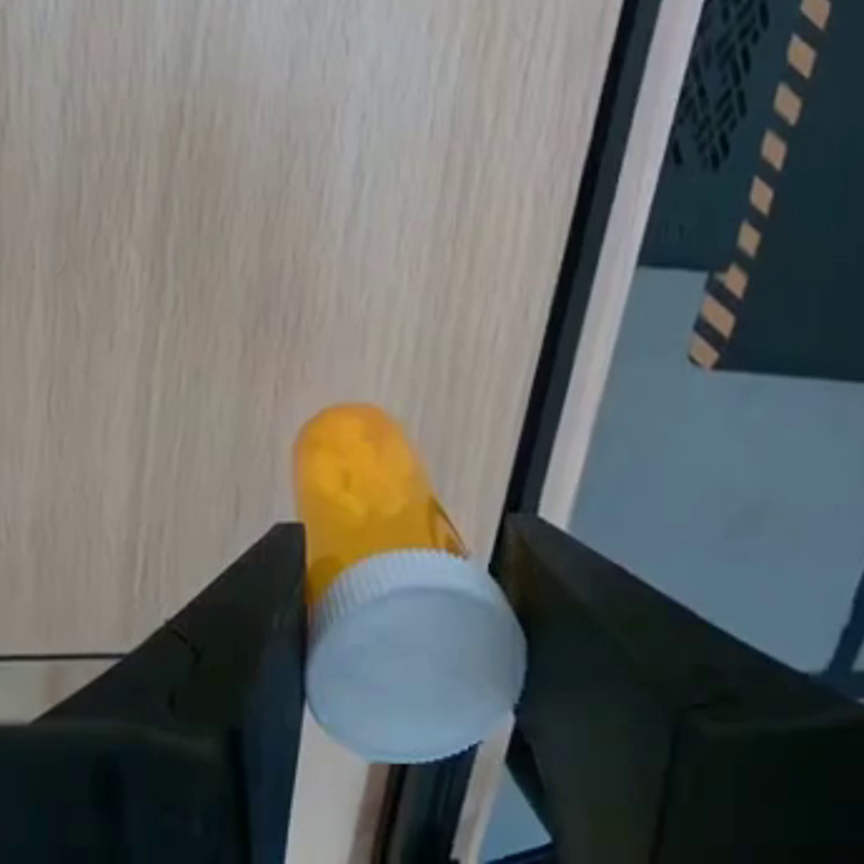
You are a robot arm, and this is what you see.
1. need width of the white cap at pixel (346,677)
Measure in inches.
0.9 inches
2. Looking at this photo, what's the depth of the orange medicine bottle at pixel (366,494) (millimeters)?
The depth is 117 millimeters.
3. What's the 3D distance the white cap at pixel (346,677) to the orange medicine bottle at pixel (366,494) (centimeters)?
About 3.4 centimeters.
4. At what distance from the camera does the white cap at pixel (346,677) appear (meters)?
The white cap at pixel (346,677) sits about 0.088 meters away.
